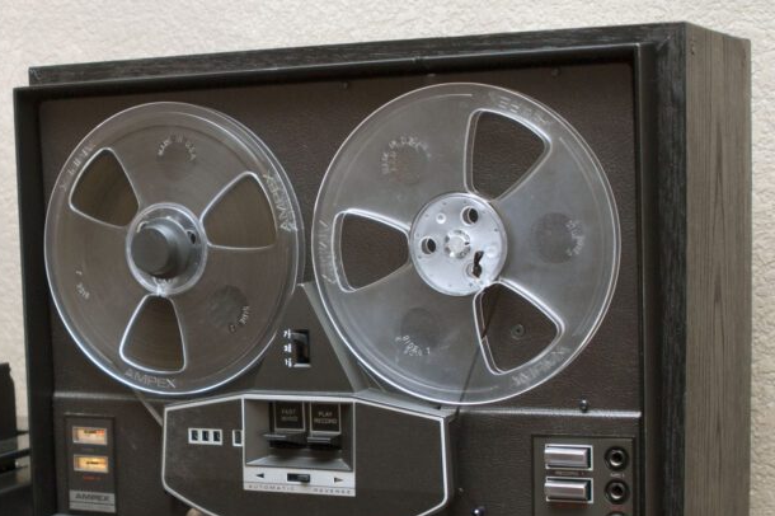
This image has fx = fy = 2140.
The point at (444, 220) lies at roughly 121 cm from the camera.
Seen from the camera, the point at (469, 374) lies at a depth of 121 cm.
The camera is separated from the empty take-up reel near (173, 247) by 127 cm.
